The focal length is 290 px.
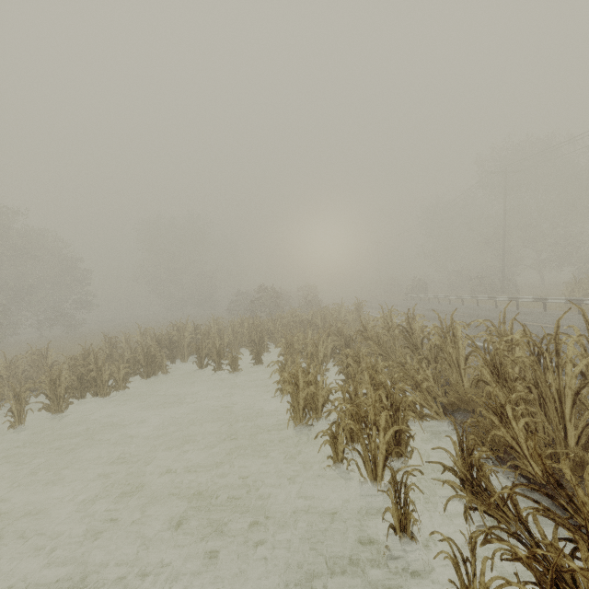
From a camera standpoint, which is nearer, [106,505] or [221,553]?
[221,553]

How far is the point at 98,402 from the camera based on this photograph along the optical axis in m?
10.2

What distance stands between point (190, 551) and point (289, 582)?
152cm

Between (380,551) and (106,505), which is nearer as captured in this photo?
(380,551)

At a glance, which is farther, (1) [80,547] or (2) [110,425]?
(2) [110,425]

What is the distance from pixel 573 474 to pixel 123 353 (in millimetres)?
13411

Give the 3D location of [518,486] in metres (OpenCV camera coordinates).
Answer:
(1.96, 1.68, 2.57)

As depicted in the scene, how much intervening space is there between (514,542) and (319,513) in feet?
8.37

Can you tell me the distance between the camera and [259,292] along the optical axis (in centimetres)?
2911

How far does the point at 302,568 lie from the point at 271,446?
310 centimetres

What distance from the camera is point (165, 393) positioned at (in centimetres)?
1109

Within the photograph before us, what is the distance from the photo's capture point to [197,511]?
495 cm

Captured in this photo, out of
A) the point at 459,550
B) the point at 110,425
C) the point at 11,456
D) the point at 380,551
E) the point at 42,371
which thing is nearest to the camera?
the point at 459,550

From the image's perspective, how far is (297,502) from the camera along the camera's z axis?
4.90 m

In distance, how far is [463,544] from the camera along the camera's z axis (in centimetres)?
384

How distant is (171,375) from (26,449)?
5682 millimetres

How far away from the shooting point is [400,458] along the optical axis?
488 cm

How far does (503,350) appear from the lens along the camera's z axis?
4438 mm

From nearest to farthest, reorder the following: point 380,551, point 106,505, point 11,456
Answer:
point 380,551
point 106,505
point 11,456

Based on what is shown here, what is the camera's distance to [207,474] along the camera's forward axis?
5961mm
